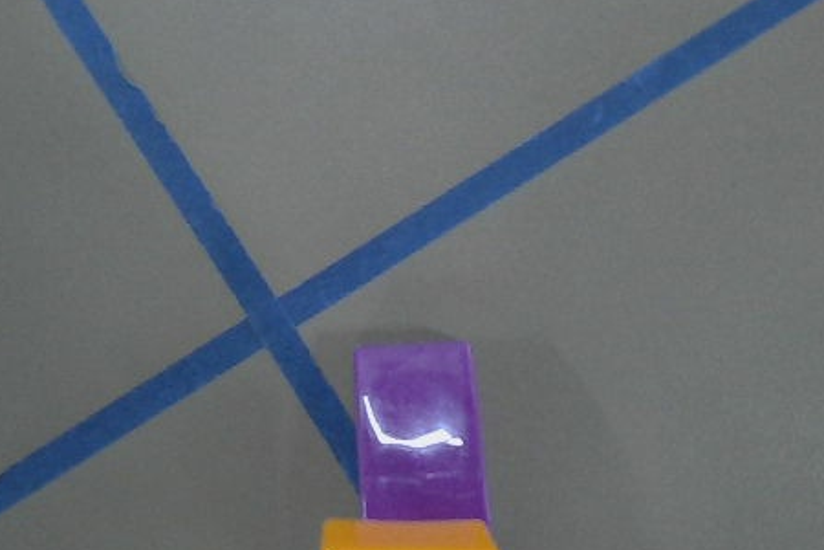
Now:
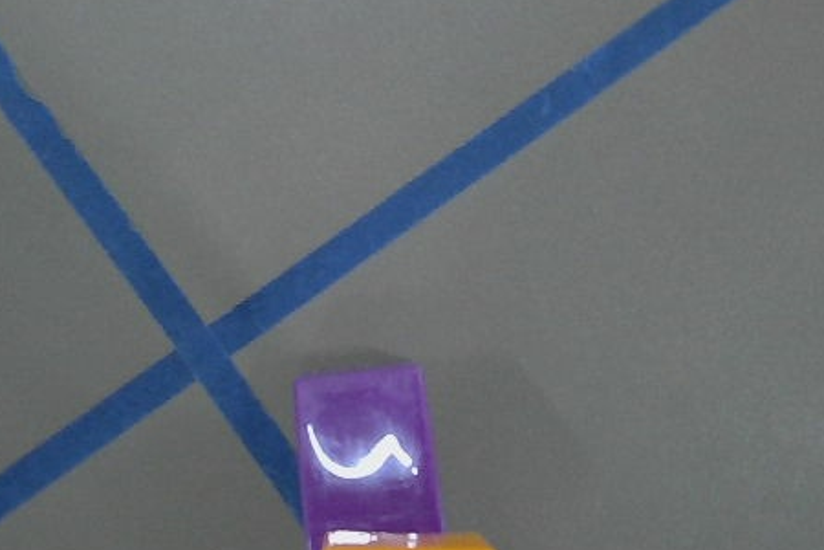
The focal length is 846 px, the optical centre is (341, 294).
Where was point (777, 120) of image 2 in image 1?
[814, 137]
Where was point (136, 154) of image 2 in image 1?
[221, 139]
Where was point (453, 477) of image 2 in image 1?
[494, 449]
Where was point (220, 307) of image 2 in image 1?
[290, 281]
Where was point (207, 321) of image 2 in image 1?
[278, 294]
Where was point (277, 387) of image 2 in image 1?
[337, 358]
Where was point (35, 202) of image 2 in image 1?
[128, 178]
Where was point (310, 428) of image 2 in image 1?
[365, 396]
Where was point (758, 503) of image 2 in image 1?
[778, 491]
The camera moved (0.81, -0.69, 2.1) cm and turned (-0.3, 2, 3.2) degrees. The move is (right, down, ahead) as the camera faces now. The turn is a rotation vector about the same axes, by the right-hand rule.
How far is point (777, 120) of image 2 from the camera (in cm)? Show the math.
Match in image 1: (814, 137)
Lens distortion: small
Corrected for the turn = (814, 137) rotated by (0.3, -2, -3.2) degrees = (767, 110)
Disparity in x = 767 - 777 = -10 px
Pixels from centre = 767 - 341 = 426 px
Depth = (focal length · move right - pixels from centre · move ahead) / disparity = (846 · 0.81 - 426 · 2.1) / (-10) = (685.26 - 894.6) / (-10) = -209.34 / (-10) = 20.9 cm
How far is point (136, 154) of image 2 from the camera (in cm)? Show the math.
Match in image 1: (221, 139)
Lens distortion: small
Corrected for the turn = (221, 139) rotated by (0.3, -2, -3.2) degrees = (182, 141)
Disparity in x = 182 - 136 = 46 px
Pixels from centre = 182 - 341 = -159 px
Depth = (focal length · move right - pixels from centre · move ahead) / disparity = (846 · 0.81 - (-159) · 2.1) / 46 = (685.26 - (-333.9)) / 46 = 1019.16 / 46 = 22.2 cm
